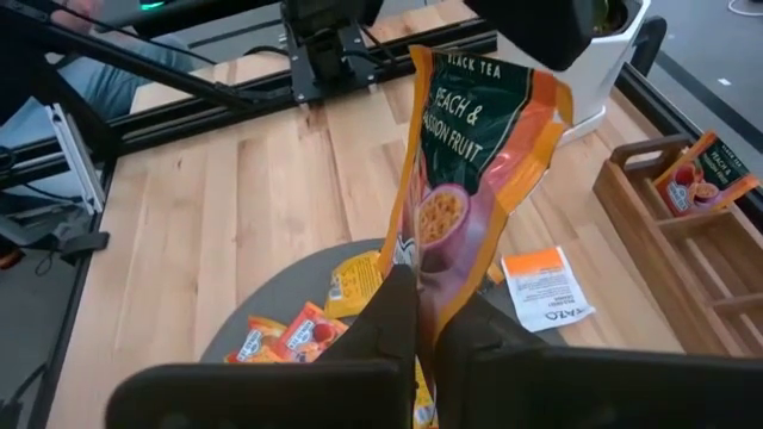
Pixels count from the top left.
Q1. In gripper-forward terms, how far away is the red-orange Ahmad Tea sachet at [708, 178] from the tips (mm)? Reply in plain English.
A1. The axial distance from the jaws to the red-orange Ahmad Tea sachet at [708, 178] is 243 mm.

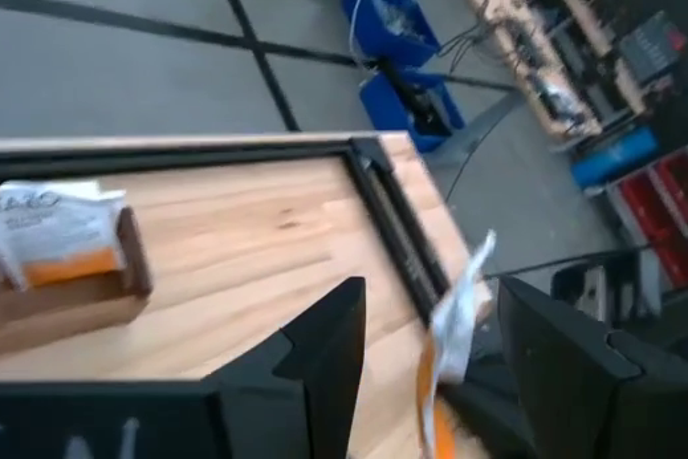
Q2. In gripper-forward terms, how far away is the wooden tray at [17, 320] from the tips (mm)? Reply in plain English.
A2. The axial distance from the jaws to the wooden tray at [17, 320] is 127 mm.

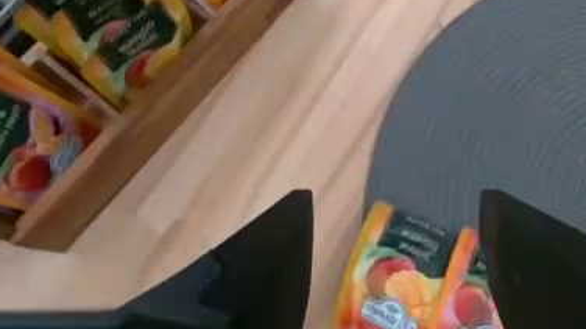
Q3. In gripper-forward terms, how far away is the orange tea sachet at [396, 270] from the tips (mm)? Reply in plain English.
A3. The axial distance from the jaws to the orange tea sachet at [396, 270] is 145 mm.

